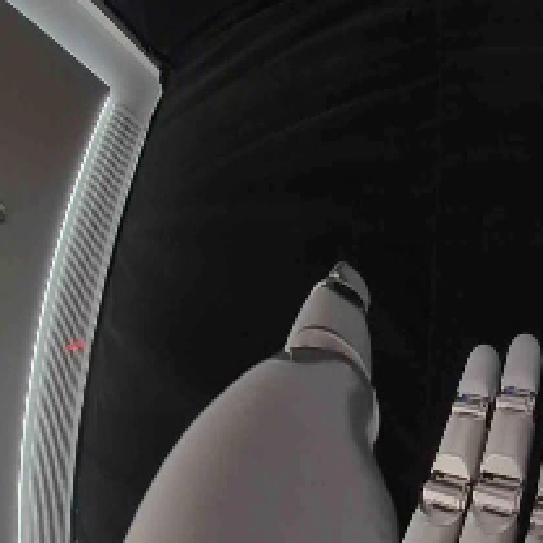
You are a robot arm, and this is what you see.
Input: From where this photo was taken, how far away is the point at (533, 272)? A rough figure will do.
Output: 395 millimeters
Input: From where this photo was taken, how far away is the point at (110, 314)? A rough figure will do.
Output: 1065 millimeters
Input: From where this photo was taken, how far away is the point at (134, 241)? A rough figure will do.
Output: 1101 millimeters
